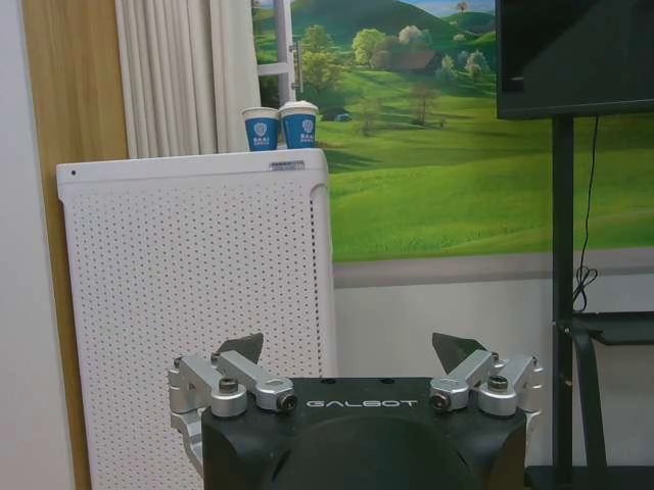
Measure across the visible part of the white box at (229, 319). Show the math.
Physical size ≈ 54.8 cm
Edge pixels: (77, 330), (333, 313)
Apparent size = sqrt((333 - 77)^2 + (330 - 313)^2) = 257 px
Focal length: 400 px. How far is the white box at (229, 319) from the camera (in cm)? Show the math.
Distance from the camera = focal length * physical size / apparent size = 400 * 54.8 / 257 = 85.3 cm
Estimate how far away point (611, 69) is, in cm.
97.1
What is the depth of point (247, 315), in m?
0.83
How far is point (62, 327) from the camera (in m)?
0.86
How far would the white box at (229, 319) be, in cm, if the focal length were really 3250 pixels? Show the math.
Distance from the camera = focal length * physical size / apparent size = 3250 * 54.8 / 257 = 693.0 cm
